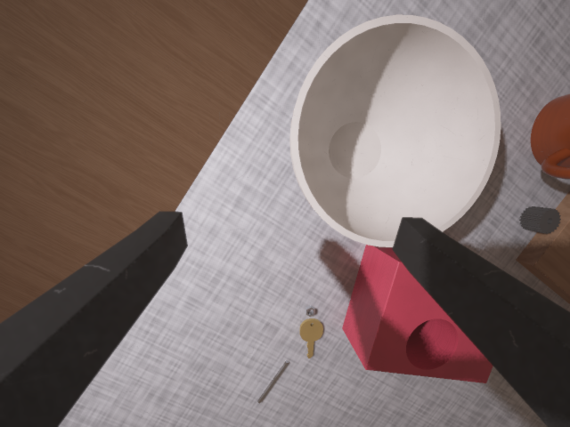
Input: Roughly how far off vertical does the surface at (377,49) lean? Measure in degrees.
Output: 20
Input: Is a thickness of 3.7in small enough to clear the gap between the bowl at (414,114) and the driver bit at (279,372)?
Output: Yes
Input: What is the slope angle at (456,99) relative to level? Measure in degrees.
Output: 71
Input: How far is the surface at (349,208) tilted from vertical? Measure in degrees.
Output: 35
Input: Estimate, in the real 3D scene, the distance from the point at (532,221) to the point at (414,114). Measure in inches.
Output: 7.5
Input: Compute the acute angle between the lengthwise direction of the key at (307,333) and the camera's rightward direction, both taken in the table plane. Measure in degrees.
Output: 87
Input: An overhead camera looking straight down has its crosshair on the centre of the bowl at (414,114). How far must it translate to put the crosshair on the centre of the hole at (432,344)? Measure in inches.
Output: 7.2
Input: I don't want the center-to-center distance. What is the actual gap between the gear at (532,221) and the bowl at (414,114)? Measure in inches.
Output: 5.7
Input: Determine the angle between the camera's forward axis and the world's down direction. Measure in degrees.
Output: 12
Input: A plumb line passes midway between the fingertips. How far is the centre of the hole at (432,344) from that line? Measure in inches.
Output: 7.3
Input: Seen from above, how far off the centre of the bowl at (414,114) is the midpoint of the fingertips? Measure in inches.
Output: 3.7
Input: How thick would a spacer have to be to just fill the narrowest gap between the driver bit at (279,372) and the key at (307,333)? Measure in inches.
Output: 0.8
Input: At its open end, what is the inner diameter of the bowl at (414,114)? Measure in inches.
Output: 5.5
